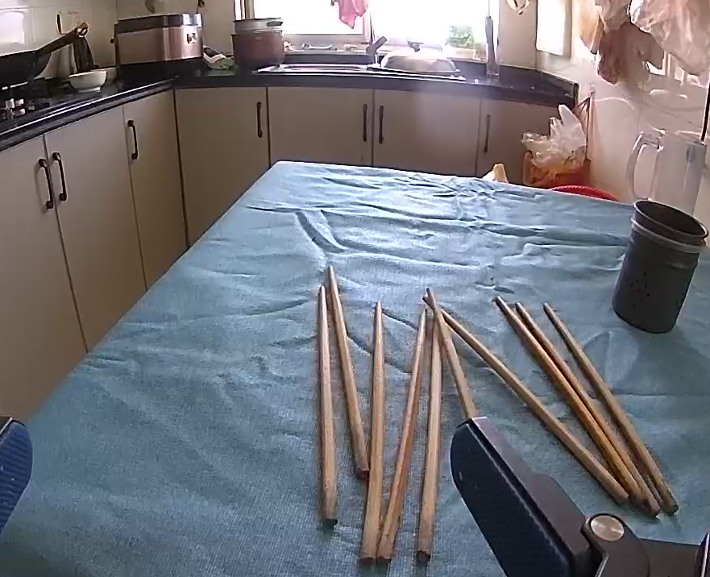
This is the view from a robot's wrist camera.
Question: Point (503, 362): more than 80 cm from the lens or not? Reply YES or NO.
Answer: NO

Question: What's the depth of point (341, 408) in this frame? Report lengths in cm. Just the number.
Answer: 30.3

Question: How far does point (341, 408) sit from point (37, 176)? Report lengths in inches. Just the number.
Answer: 40.2

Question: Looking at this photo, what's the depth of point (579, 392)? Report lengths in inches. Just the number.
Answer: 12.8

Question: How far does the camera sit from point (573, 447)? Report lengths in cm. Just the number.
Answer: 27.7

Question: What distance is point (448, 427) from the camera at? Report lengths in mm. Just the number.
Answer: 294

